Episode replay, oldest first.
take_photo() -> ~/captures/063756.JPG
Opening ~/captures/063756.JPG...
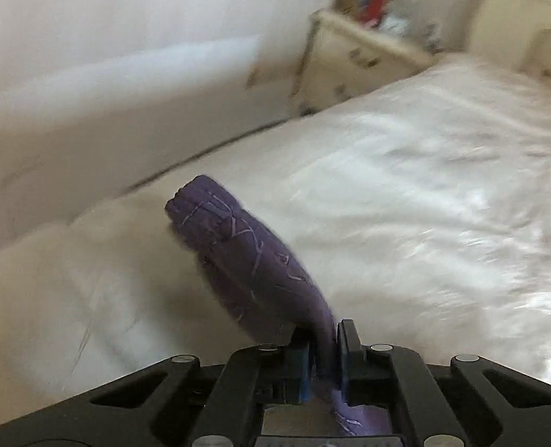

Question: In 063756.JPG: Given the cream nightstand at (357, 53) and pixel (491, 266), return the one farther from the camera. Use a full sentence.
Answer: Between the cream nightstand at (357, 53) and pixel (491, 266), the one lying at greater depth is the cream nightstand at (357, 53).

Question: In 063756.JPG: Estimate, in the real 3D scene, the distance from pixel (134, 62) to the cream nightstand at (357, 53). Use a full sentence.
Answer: As the crow flies, pixel (134, 62) to the cream nightstand at (357, 53) is 0.885 m.

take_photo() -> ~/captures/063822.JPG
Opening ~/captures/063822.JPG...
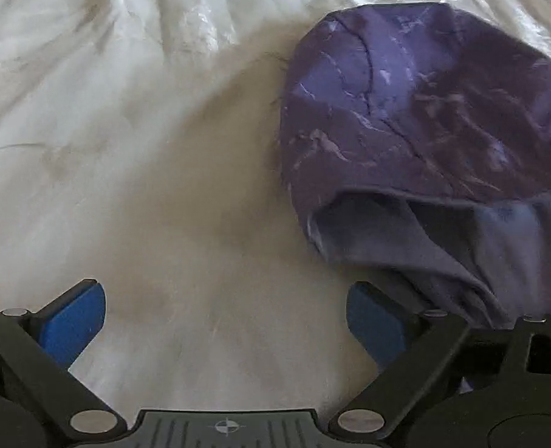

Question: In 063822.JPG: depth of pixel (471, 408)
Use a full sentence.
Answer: The depth of pixel (471, 408) is 0.066 m.

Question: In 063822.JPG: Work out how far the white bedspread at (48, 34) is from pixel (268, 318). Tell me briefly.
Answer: Straight-line distance, the white bedspread at (48, 34) to pixel (268, 318): 0.227 m.

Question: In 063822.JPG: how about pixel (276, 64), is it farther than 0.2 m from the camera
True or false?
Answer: True

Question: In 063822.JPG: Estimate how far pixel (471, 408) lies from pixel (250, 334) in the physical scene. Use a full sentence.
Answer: Pixel (250, 334) and pixel (471, 408) are 0.128 m apart.

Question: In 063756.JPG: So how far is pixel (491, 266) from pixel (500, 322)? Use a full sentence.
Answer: Measured point to point, pixel (491, 266) and pixel (500, 322) are 0.065 m apart.

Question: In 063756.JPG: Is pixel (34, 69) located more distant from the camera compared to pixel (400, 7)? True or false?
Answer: False

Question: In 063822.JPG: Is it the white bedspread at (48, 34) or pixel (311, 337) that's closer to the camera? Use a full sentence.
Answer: Of the white bedspread at (48, 34) and pixel (311, 337), the lower depth value goes to pixel (311, 337).

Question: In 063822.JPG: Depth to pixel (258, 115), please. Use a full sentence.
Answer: Looking through the camera, pixel (258, 115) is about 0.242 m away.

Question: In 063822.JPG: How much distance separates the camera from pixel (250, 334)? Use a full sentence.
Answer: The image puts pixel (250, 334) at a depth of 0.185 m.

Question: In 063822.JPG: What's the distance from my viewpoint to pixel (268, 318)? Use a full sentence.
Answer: In camera coordinates, pixel (268, 318) has a depth of 0.189 m.

